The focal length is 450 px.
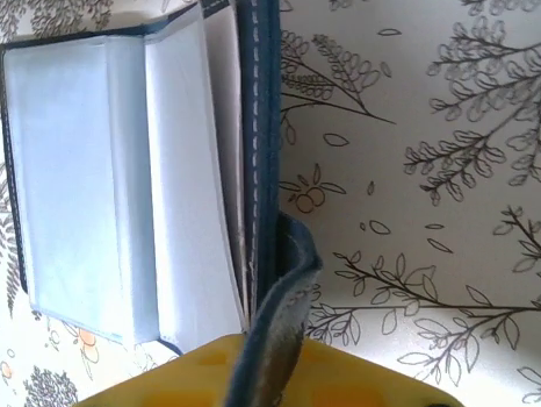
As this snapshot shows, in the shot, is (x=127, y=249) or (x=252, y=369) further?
(x=127, y=249)

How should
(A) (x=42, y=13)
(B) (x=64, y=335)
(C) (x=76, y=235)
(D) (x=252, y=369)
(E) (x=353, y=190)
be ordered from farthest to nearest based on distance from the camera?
(B) (x=64, y=335), (A) (x=42, y=13), (C) (x=76, y=235), (E) (x=353, y=190), (D) (x=252, y=369)

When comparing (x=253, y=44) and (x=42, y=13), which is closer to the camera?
(x=253, y=44)

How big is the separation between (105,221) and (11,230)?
4.07 inches

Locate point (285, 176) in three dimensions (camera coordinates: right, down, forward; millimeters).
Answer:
(4, -7, 121)

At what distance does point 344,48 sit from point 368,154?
0.03 meters

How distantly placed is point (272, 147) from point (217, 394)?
0.05m

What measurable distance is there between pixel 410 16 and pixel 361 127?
2.6 cm

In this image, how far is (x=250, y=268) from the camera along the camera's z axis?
96 mm

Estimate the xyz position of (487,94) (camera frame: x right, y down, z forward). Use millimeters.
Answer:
(44, -22, 92)

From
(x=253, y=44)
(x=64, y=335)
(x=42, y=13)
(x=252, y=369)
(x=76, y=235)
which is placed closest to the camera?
(x=252, y=369)

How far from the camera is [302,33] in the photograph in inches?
4.34

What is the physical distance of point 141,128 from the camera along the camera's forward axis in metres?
0.12

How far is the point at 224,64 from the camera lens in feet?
0.30

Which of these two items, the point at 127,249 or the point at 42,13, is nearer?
the point at 127,249

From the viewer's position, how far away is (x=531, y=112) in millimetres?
89

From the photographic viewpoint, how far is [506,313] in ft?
0.33

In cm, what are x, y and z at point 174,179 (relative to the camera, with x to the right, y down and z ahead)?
(-2.4, -0.6, 11.1)

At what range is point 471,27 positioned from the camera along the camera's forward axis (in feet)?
0.30

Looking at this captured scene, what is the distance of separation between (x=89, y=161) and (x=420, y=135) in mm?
87

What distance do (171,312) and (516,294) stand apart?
0.276 ft

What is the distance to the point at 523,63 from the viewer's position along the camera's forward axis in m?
0.09

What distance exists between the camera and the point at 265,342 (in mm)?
67
